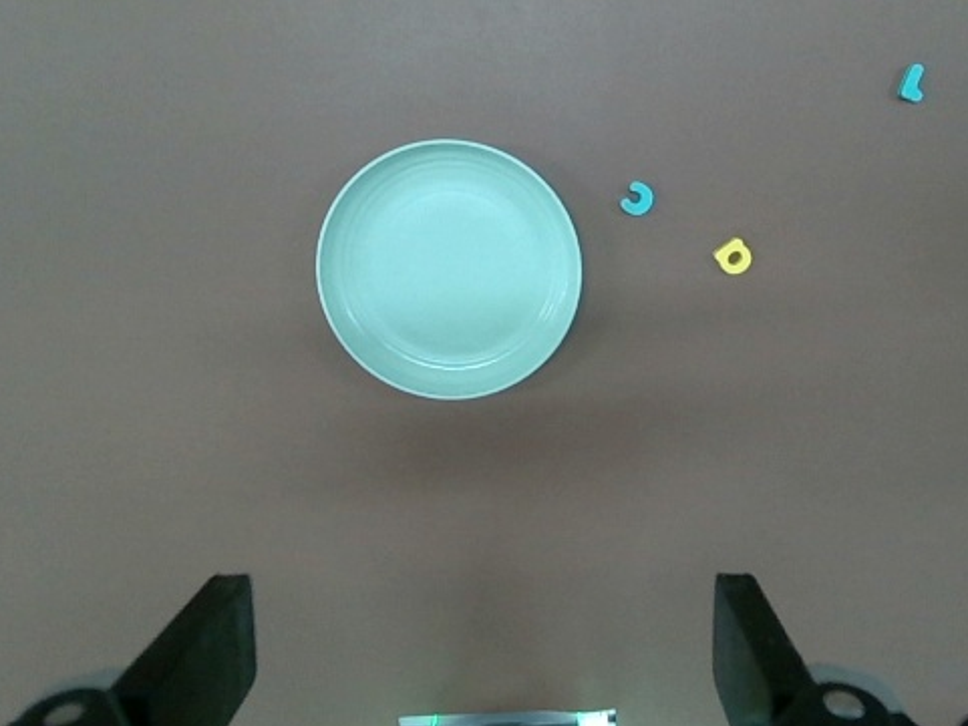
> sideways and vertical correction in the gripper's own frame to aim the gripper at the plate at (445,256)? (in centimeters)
5.9 centimeters left / 5.4 centimeters up
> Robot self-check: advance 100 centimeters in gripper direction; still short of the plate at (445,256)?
No
